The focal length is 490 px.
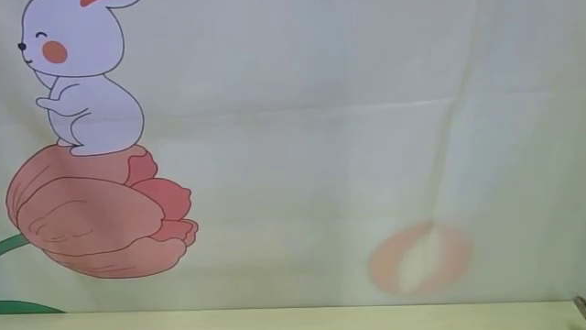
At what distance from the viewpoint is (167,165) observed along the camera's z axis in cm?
56.1

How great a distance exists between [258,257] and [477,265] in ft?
0.994

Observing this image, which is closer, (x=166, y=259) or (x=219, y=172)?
(x=219, y=172)

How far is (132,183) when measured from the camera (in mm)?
569

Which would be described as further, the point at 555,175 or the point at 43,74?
the point at 555,175

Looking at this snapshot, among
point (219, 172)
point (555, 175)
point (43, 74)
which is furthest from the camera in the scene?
point (555, 175)

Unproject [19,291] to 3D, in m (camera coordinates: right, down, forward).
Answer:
(-0.397, 0.202, 0.655)

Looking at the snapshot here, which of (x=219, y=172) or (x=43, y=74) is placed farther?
(x=219, y=172)

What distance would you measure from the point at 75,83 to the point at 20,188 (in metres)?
0.171

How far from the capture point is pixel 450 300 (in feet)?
2.353

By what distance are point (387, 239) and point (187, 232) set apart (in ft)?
0.863

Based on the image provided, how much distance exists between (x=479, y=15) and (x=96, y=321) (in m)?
0.646

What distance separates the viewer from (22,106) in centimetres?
50.4

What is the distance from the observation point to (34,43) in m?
0.479

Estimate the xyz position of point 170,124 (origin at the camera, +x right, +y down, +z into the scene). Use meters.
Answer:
(-0.135, -0.049, 0.537)

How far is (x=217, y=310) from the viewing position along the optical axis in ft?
2.329

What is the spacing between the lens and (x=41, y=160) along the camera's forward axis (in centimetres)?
54.4

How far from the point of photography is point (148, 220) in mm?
599

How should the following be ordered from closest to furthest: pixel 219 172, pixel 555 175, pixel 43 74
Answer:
pixel 43 74
pixel 219 172
pixel 555 175

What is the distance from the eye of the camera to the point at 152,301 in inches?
26.76

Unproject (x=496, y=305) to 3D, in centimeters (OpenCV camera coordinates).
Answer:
(29.4, 23.0, 72.7)

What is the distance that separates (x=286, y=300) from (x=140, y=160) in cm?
31.6

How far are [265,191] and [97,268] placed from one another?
268 millimetres
